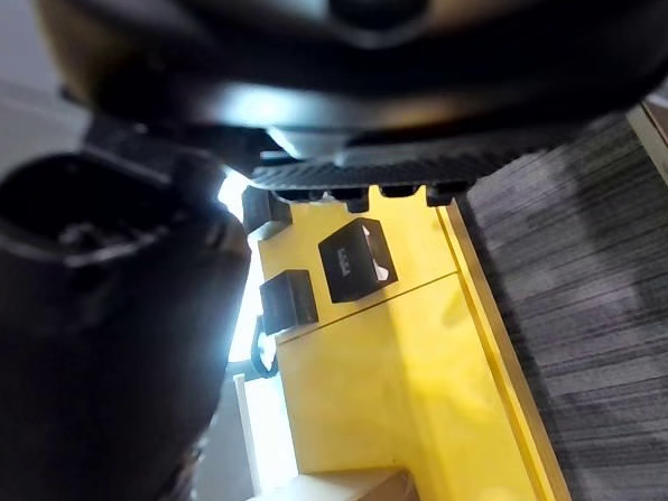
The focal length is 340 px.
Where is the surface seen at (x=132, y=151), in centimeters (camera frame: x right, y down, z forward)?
(-2.9, -1.4, 5.0)

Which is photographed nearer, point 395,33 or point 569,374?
point 395,33

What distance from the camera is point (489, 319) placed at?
453mm

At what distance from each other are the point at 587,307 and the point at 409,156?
0.623 metres

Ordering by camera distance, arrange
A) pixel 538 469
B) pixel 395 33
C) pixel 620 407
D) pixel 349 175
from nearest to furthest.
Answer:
pixel 395 33
pixel 349 175
pixel 538 469
pixel 620 407

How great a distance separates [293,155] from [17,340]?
46 mm

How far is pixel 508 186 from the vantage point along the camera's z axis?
2.033 ft

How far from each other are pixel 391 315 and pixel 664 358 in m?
0.390

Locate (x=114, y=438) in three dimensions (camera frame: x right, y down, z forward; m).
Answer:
(-0.028, 0.024, 0.043)

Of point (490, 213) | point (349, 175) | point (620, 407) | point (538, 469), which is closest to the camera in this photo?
point (349, 175)

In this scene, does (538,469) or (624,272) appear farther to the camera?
(624,272)

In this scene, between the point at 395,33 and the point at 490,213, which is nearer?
the point at 395,33

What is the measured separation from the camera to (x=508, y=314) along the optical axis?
61.4 centimetres

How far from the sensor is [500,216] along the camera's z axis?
62.8 centimetres

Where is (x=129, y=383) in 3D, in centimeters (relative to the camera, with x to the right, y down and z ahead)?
(-2.7, 1.7, 4.4)

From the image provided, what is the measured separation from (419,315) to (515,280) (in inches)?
9.26

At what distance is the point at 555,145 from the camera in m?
0.062

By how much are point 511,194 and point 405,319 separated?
319mm

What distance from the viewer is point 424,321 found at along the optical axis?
1.608 ft

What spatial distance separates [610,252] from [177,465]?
0.651m

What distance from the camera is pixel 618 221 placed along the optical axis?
51.5 centimetres

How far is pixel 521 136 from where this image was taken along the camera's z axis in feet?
0.179

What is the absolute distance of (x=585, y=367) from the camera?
531 millimetres
